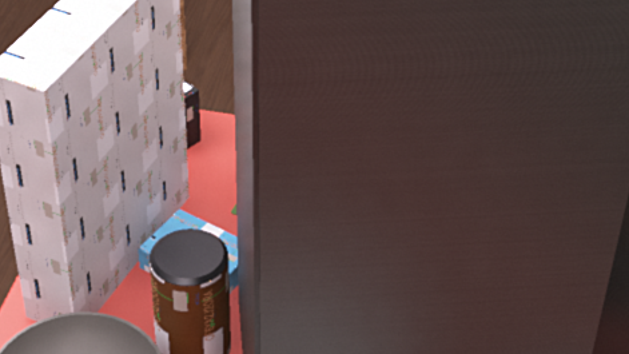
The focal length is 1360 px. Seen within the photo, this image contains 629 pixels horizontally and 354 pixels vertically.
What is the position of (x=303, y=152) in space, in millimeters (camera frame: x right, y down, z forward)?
(-6, -14, 798)

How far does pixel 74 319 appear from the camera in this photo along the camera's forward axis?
1.19 meters

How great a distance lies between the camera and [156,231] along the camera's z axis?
1286mm

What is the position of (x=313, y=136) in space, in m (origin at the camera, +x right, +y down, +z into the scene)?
(-0.001, -0.023, 0.790)

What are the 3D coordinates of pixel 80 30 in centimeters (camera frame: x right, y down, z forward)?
(-18.9, -11.8, 109.0)

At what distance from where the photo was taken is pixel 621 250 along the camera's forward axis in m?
1.11

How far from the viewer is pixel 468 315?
35.73 inches

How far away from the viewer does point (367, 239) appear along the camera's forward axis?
0.85 metres

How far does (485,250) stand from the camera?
867 mm

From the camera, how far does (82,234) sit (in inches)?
45.92

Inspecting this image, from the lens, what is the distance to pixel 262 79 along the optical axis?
758 millimetres

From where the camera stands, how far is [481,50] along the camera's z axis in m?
0.76
